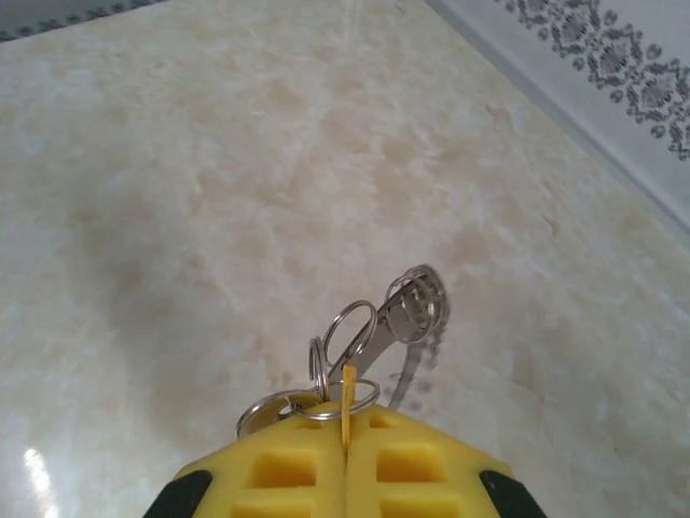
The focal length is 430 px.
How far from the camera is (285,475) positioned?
0.073 m

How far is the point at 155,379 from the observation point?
0.331 m

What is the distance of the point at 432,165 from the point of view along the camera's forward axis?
1.507ft

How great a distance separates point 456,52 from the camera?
1.809ft

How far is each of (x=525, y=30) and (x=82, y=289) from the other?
22.93 inches

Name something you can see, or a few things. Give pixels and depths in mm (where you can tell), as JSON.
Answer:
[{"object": "grey jagged keyring", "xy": [415, 308]}, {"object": "thin yellow-orange key", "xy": [347, 397], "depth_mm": 86}]

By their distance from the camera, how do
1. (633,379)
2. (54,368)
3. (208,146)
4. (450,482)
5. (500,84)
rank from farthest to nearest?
(500,84) > (208,146) > (633,379) > (54,368) > (450,482)

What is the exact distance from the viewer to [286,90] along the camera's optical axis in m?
0.490

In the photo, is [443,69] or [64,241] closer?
[64,241]

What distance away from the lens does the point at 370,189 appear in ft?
1.432

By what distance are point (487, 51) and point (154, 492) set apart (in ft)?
2.031

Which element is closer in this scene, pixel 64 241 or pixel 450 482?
pixel 450 482

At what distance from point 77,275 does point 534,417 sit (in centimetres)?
40.5

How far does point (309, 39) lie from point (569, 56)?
31.8 cm

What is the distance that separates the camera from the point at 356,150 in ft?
1.503

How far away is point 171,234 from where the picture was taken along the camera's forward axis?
390mm

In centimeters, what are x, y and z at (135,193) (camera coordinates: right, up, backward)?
(-20.2, 6.7, -40.6)

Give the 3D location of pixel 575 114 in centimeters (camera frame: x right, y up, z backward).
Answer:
(28.8, 18.6, -52.6)
